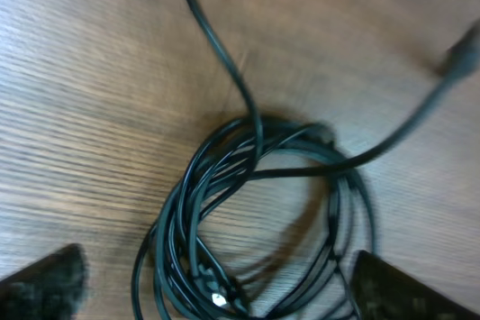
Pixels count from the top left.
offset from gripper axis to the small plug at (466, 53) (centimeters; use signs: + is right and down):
(15, -5)
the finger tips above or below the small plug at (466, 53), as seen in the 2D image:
below
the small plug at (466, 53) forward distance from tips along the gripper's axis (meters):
0.11
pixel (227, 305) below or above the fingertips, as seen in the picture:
below
